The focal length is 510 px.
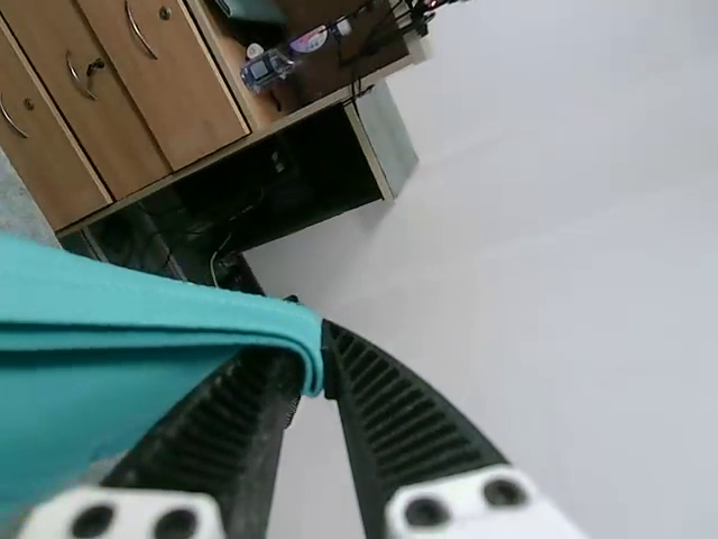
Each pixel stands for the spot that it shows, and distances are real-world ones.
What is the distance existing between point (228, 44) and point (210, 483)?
95.9cm

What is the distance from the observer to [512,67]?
1299 mm

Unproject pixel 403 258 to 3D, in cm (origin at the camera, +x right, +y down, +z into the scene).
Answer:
(13.6, -1.0, 136.4)

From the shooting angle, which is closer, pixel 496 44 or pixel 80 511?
pixel 80 511

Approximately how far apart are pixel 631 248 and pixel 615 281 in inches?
3.27

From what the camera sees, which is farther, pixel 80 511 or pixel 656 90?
pixel 656 90

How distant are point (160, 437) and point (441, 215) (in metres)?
1.311

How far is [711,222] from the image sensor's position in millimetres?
973

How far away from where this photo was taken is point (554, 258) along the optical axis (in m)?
1.122

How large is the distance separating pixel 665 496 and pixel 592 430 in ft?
0.475

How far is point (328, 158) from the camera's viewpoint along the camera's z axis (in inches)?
47.10

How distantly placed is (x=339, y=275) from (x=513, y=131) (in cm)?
60.4

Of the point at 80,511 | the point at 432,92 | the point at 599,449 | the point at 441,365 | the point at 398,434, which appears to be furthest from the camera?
the point at 432,92

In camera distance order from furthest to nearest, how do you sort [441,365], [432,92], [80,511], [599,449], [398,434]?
[432,92] → [441,365] → [599,449] → [398,434] → [80,511]

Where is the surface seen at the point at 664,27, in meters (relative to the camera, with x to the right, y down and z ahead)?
(0.723, -0.544, 1.178)

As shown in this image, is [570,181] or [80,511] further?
[570,181]

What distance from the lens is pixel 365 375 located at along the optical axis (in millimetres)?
110

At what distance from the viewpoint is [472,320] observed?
1.150 meters

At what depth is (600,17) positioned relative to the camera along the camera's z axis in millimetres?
1213

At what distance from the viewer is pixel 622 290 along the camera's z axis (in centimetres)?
98.8

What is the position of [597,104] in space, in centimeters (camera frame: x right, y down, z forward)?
(60.3, -38.8, 126.1)

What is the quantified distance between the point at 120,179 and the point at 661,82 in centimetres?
122.6

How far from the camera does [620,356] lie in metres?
0.901
